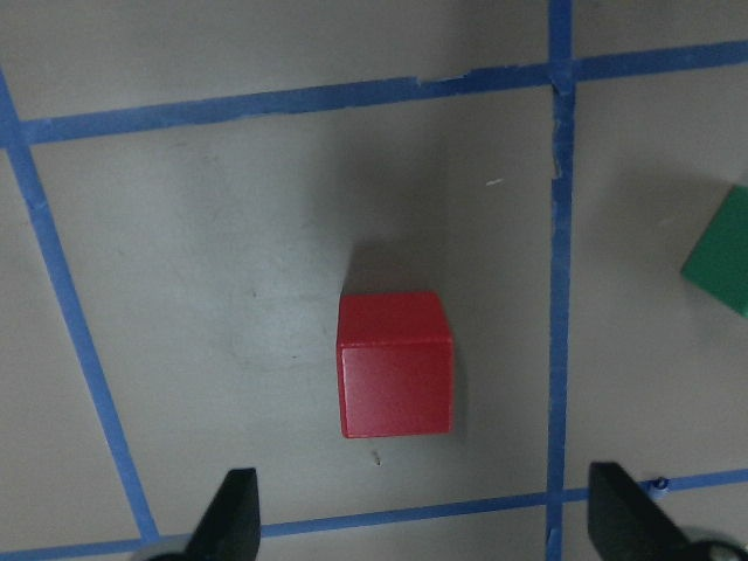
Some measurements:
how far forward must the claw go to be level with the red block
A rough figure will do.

about 0.06m

